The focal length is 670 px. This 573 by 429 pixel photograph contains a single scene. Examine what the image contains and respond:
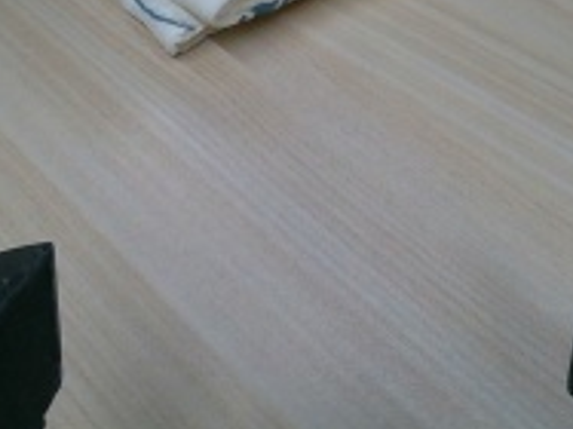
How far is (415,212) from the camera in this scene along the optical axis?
158mm

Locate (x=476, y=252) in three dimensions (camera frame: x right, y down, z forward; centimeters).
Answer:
(4.2, 0.9, 15.2)

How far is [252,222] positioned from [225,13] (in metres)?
0.061

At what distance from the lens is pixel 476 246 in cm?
15.3

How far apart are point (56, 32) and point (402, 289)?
12.2cm

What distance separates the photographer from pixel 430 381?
0.444 feet

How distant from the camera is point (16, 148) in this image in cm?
16.6

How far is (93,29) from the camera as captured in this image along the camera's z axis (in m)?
0.190

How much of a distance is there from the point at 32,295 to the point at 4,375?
0.011 m

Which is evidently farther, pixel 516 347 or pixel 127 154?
pixel 127 154

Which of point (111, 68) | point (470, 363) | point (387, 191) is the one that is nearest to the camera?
point (470, 363)

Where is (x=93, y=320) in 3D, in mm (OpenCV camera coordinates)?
(-41, 23, 140)

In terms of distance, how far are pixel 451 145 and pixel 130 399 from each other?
9.8 centimetres

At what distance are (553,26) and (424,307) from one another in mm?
100

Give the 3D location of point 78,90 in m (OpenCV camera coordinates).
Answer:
(-0.056, -0.033, 0.177)

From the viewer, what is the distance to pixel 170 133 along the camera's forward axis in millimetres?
169

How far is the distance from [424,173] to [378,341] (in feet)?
0.152

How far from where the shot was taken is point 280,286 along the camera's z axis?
0.146 meters

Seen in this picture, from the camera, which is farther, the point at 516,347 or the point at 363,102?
the point at 363,102

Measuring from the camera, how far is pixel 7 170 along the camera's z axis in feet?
0.531

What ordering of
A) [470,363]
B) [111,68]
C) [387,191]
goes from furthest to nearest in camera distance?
[111,68], [387,191], [470,363]

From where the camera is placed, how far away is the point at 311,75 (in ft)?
0.596

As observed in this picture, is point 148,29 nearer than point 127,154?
No
